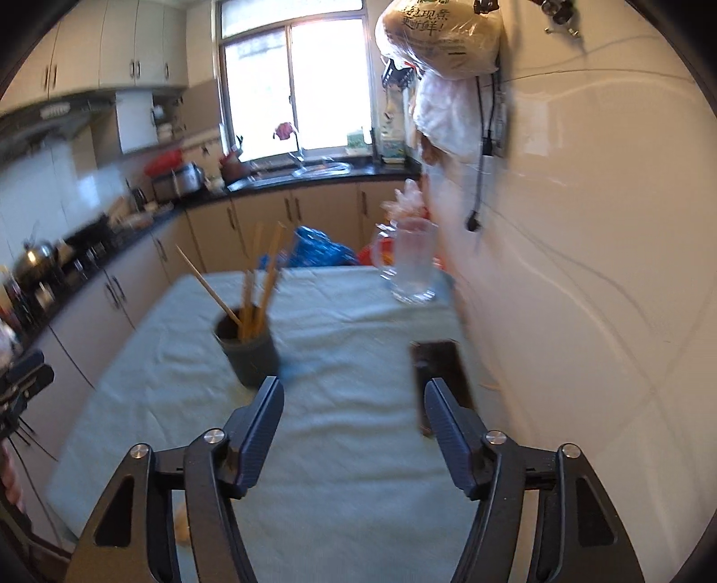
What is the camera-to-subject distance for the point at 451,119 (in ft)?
1.678

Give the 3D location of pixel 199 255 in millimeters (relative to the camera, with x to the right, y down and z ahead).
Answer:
(-1036, -365, 1625)

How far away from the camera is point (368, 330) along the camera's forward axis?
47.2 cm

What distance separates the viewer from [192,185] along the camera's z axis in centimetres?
141.0

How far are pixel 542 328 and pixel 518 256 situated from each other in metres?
0.150

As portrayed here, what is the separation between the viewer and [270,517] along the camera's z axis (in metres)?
0.230

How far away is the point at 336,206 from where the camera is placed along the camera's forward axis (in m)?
1.430

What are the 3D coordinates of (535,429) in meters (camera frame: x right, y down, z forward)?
(0.321, 0.210, 0.373)

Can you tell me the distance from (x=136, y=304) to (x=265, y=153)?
1.436 m

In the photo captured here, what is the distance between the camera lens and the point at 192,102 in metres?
1.381

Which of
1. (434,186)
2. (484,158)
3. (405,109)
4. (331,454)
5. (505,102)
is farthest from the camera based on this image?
(405,109)

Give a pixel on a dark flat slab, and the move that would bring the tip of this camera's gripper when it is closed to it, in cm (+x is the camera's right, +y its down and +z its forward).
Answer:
(436, 363), offset (12.2, 4.3, 26.2)

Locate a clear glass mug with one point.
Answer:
[412,264]

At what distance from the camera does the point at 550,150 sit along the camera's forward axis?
285 millimetres

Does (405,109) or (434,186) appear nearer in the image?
(434,186)

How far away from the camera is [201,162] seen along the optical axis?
1.693m

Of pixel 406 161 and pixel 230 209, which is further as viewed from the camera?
pixel 406 161

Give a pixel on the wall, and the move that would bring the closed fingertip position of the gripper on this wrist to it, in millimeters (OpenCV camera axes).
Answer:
[582,224], offset (300, -150, 126)

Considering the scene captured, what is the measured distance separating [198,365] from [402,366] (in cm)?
34.3

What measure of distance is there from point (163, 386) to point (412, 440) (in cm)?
40.6
